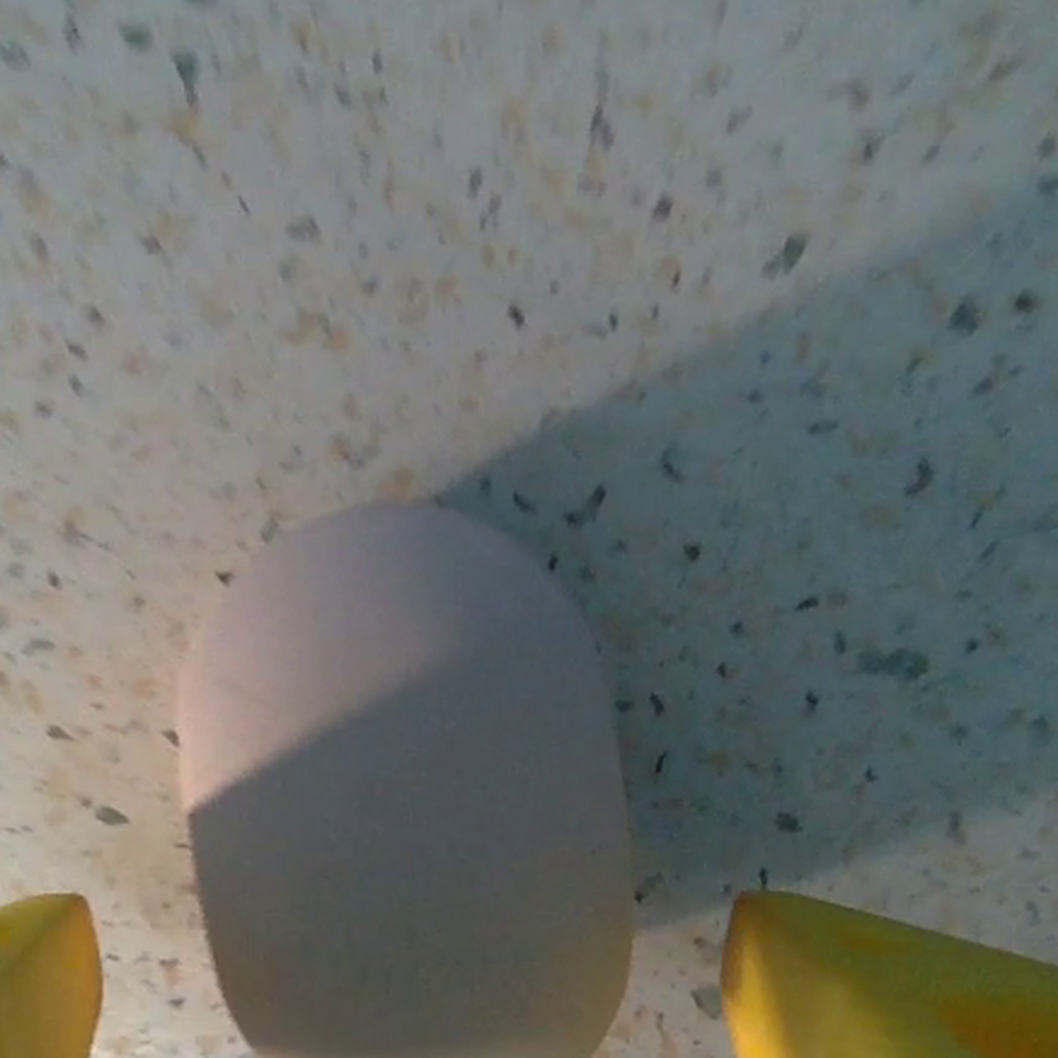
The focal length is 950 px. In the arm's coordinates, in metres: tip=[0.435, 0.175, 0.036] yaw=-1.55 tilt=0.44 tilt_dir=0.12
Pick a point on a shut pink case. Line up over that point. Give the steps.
Shut pink case: pixel (403, 812)
Spot straight below the gripper: (409, 942)
Error right in the picture ~ 0.000 m
Error up in the picture ~ 0.015 m
Picture right, in the arm's axes = (cos(yaw), sin(yaw)) = (cos(-1.55), sin(-1.55)) = (0.021, -1.000)
Picture up, in the arm's axes = (-sin(yaw), cos(yaw)) = (1.000, 0.021)
Move = error right * picture right + error up * picture up = 0.000 * (0.021, -1.000) + 0.015 * (1.000, 0.021) = (0.015, 0.000) m
Target = tip + move = (0.435, 0.175) + (0.015, 0.000) = (0.450, 0.175) m
Distance to move = sqrt(0.015**2 + 0.000**2) = 0.015 m
Lined up before moving (within 0.02 m)? 0.015 < 0.02, so yes
